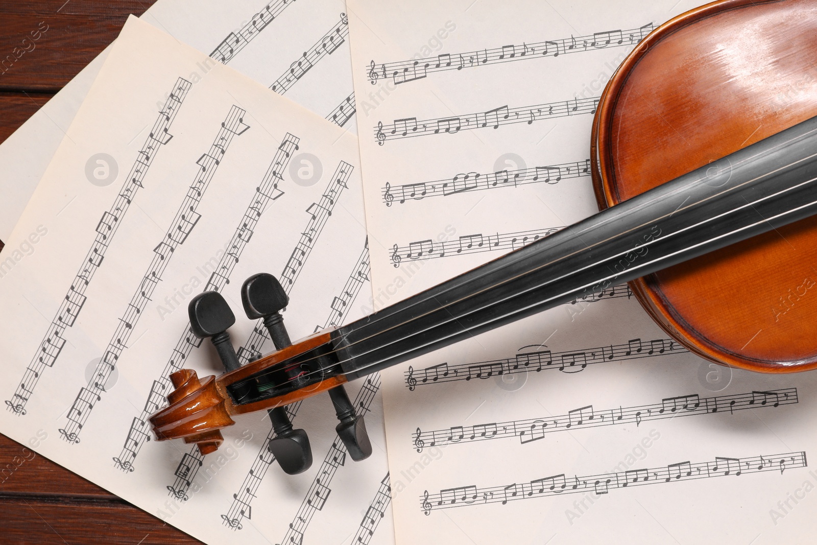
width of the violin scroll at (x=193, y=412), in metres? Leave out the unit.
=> 0.042
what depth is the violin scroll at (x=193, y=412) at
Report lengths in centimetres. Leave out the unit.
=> 34.8
